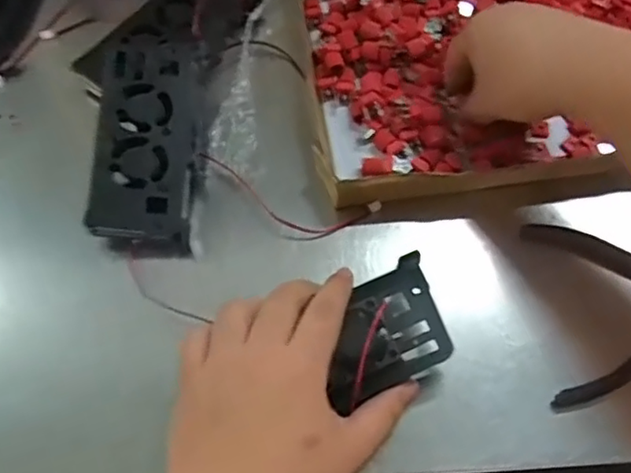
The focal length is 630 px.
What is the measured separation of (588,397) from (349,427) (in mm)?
153

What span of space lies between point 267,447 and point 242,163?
0.219 m

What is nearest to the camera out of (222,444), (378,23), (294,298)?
(222,444)

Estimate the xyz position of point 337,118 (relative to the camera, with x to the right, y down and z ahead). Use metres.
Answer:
(0.017, -0.090, 0.479)

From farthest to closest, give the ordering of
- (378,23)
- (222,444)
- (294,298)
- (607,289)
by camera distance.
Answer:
(378,23)
(607,289)
(294,298)
(222,444)

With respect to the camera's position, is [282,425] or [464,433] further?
[464,433]

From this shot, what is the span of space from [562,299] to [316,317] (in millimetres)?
190

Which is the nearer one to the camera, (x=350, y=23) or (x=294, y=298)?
(x=294, y=298)

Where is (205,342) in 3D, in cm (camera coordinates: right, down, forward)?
(-6.1, 5.9, 36.3)

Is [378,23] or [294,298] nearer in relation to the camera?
[294,298]

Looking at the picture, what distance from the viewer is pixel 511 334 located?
397 millimetres

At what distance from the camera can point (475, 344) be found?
395 mm

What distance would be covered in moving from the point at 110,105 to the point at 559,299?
33.8 cm

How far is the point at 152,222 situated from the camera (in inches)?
16.71

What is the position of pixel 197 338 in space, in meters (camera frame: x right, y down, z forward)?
(-0.066, 0.057, 0.367)

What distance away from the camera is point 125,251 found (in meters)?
0.438

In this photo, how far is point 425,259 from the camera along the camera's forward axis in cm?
41.0

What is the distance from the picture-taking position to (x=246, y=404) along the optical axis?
334 millimetres

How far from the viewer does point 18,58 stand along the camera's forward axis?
52.9 centimetres

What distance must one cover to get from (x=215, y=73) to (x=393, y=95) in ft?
0.509

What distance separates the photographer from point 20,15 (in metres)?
0.554

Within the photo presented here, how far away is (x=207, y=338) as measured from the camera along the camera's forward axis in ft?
1.195

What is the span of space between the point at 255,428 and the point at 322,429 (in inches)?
1.40
